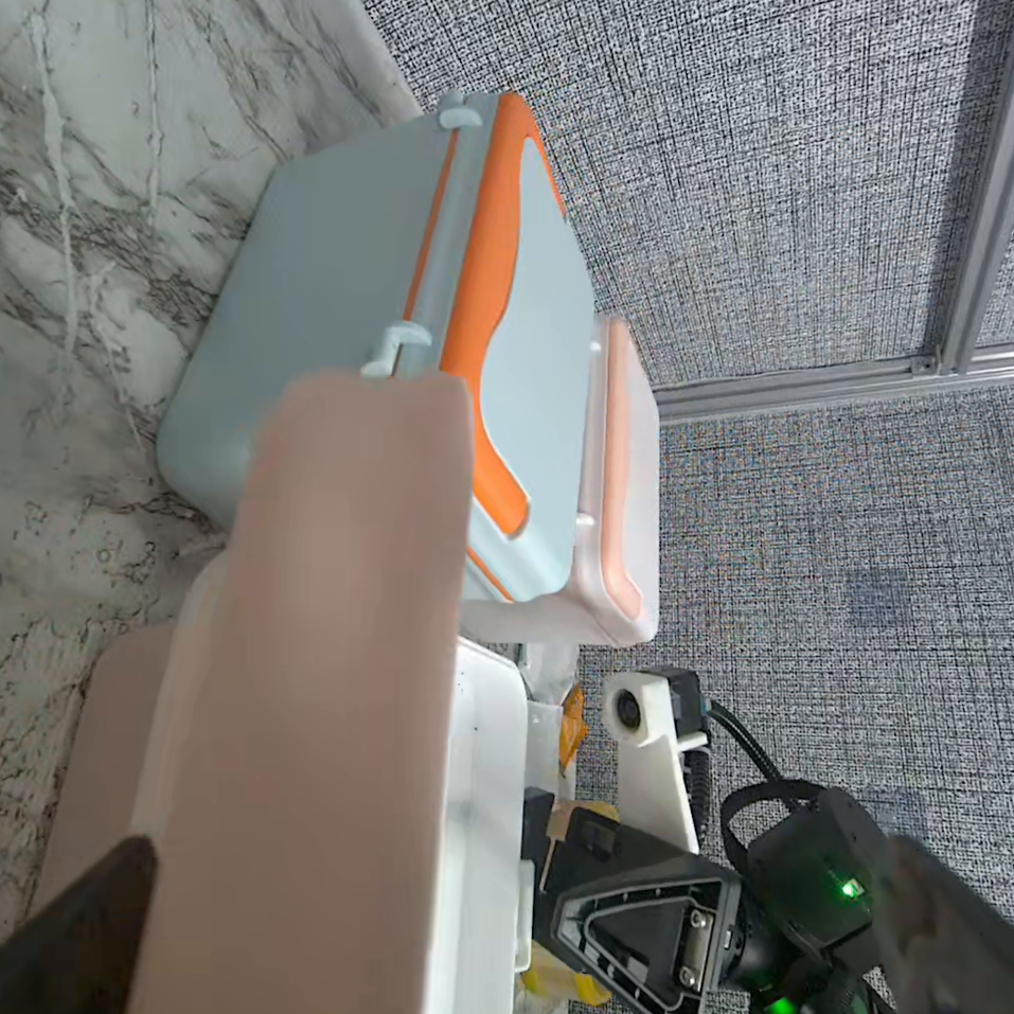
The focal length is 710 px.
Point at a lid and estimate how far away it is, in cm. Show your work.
Pixel: (520, 317)
Edge pixels: (498, 592), (533, 118)
Apparent span = sqrt((533 - 498)^2 + (592 - 118)^2) = 475 px
True span: about 22.4 cm
Depth = focal length * true span / apparent span = 710 * 22.4 / 475 = 33.5 cm
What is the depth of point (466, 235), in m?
0.300
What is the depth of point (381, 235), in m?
0.318
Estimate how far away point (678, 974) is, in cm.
29.2
